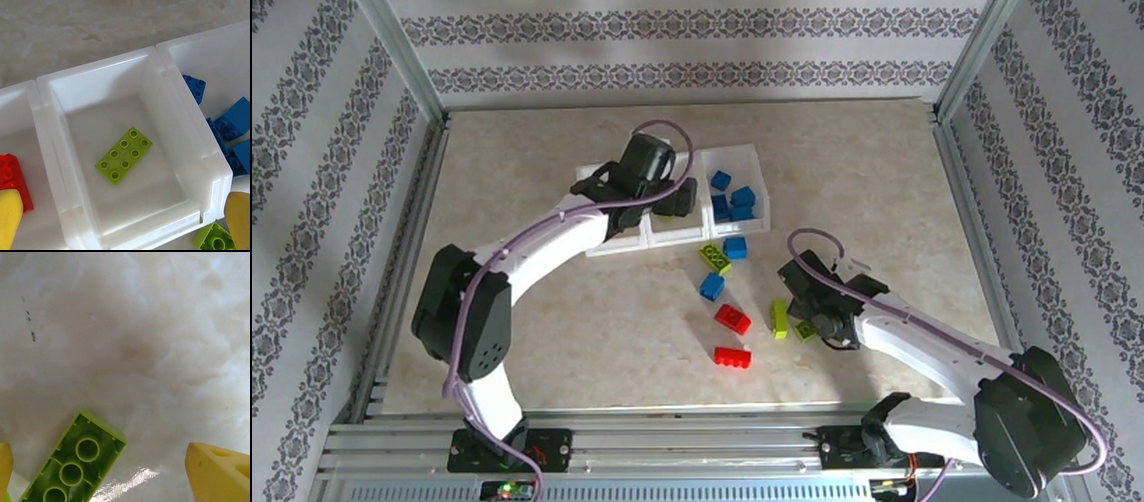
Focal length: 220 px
Figure out the distance from the fingertips to the upturned lime brick seen at (x=78, y=458). I need it in cm.
Answer: 3.3 centimetres
